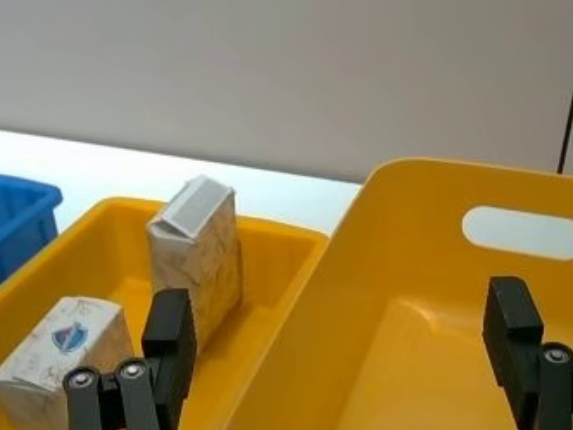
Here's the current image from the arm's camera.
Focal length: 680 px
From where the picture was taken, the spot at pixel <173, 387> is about 16.4cm away.
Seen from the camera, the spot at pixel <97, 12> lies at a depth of 65.3cm.
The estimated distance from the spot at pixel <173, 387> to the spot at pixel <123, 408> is 1.2cm.
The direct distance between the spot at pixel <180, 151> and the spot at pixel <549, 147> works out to 36.2cm.
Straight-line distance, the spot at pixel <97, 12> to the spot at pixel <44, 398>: 45.3cm.
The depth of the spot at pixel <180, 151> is 71.1cm.
